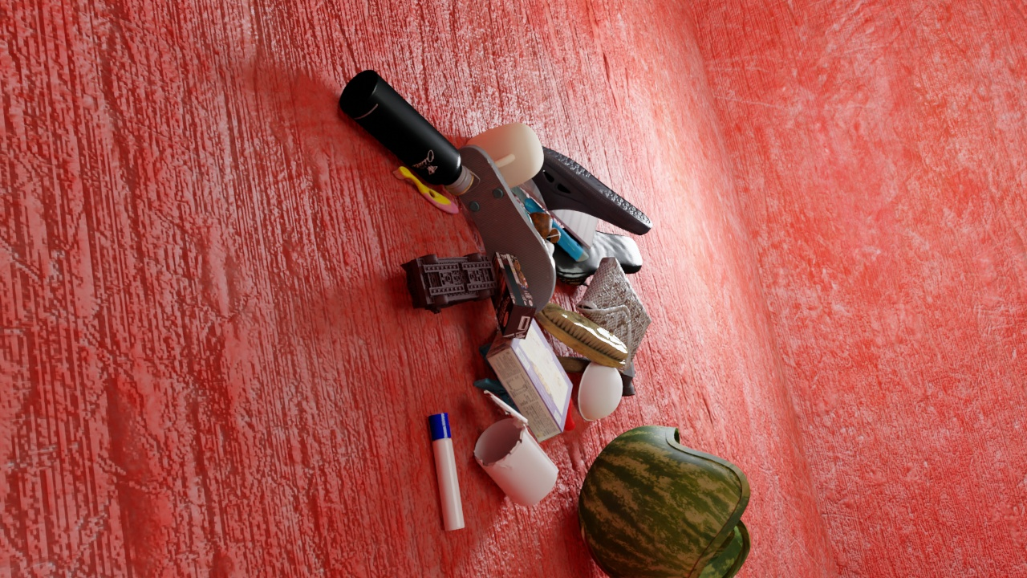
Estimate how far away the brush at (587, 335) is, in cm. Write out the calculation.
Opposite edges: (538, 312), (626, 364)
Real size across the view ≈ 16.9 cm
Size in the image = √((626 - 538)² + (364 - 312)²) = 102 px
Focal length ≈ 740 px
Depth = focal length × real size / size in the image = 740 × 16.9 / 102 = 122.6 cm
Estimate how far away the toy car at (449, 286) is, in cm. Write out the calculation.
Opposite edges: (408, 291), (493, 267)
Real size across the view ≈ 11.2 cm
Size in the image = √((493 - 408)² + (291 - 267)²) = 88 px
Depth = focal length × real size / size in the image = 740 × 11.2 / 88 = 94.2 cm
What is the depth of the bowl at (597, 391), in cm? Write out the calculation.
Opposite edges: (591, 361), (591, 421)
Real size across the view ≈ 10.1 cm
Size in the image = 421 - 361 = 60 px
Depth = focal length × real size / size in the image = 740 × 10.1 / 60 = 124.6 cm
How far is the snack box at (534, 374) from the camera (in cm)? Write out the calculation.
Opposite edges: (499, 331), (560, 433)
Real size across the view ≈ 16.7 cm
Size in the image = √((560 - 499)² + (433 - 331)²) = 119 px
Depth = focal length × real size / size in the image = 740 × 16.7 / 119 = 103.8 cm
